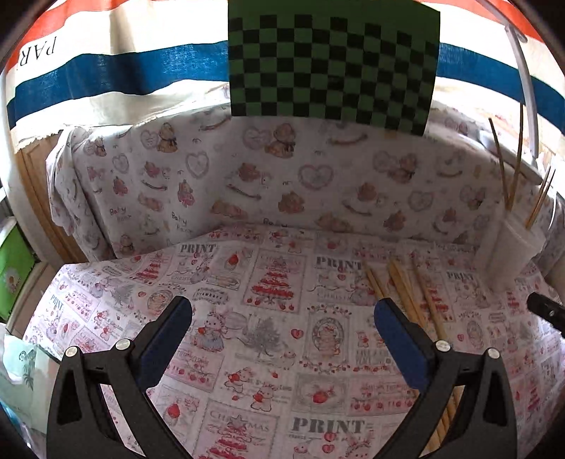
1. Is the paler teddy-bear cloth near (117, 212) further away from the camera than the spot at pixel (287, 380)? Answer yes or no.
Yes
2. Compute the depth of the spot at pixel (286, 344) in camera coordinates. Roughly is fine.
The distance between the lens and the spot at pixel (286, 344) is 16cm.
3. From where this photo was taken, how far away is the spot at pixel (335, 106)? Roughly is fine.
The spot at pixel (335, 106) appears at a camera distance of 15cm.
